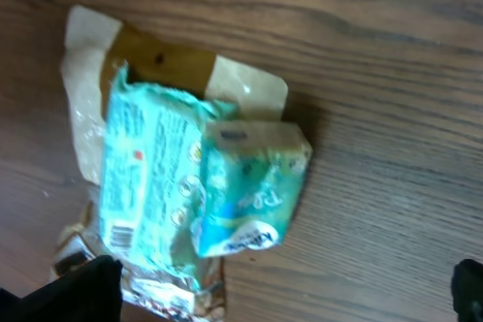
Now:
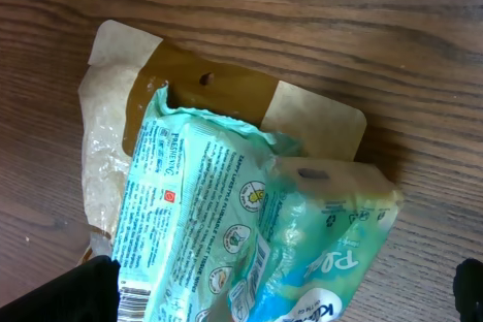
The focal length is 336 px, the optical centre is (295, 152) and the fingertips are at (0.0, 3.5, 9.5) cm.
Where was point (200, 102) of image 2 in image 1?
[156, 77]
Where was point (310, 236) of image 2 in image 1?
[232, 181]
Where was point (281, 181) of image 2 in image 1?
[207, 141]
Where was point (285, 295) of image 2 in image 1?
[222, 225]
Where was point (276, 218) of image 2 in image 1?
[206, 169]
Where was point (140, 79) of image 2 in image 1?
[107, 59]
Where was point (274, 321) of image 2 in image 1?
[219, 244]
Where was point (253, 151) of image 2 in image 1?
[195, 117]
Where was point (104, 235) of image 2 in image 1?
[98, 188]
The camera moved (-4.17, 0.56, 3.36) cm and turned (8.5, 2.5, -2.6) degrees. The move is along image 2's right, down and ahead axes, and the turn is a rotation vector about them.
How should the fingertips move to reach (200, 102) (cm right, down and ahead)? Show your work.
In image 1: (156, 77)
Lens distortion: small
Corrected for the turn = (156, 77) rotated by (-8.5, -2.5, 2.6) degrees = (144, 121)
Disparity in x = 144 - 200 = -56 px
Pixels from centre = 144 - 295 = -151 px
Depth = (focal length · move right - pixels from centre · move ahead) / disparity = (336 · (-4.17) - (-151) · 3.36) / (-56) = (-1401.12 - (-507.36)) / (-56) = -893.76 / (-56) = 16.0 cm
Right of the camera = (x - centre x) · depth / focal length = (200 - 295) · 16.0 / 336 = -4.5 cm
Down from the camera = (y - centre y) · depth / focal length = (102 - 152) · 16.0 / 336 = -2.4 cm
From the fingertips = (right, down, depth) - fingertips = (-4.5, -2.4, 16.0) - (0.0, 3.5, 9.5) = (-4.5, -5.9, 6.5) cm
Is that point where the fingertips would close? no
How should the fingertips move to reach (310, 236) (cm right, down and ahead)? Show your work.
In image 1: (232, 181)
Lens distortion: small
Corrected for the turn = (232, 181) rotated by (-8.5, -2.5, 2.6) degrees = (213, 229)
Disparity in x = 213 - 310 = -97 px
Pixels from centre = 213 - 295 = -82 px
Depth = (focal length · move right - pixels from centre · move ahead) / disparity = (336 · (-4.17) - (-82) · 3.36) / (-97) = (-1401.12 - (-275.52)) / (-97) = -1125.6 / (-97) = 11.6 cm
Right of the camera = (x - centre x) · depth / focal length = (310 - 295) · 11.6 / 336 = 0.5 cm
Down from the camera = (y - centre y) · depth / focal length = (236 - 152) · 11.6 / 336 = 2.9 cm
From the fingertips = (right, down, depth) - fingertips = (0.5, 2.9, 11.6) - (0.0, 3.5, 9.5) = (0.5, -0.6, 2.1) cm
Is that point where the fingertips would close? no
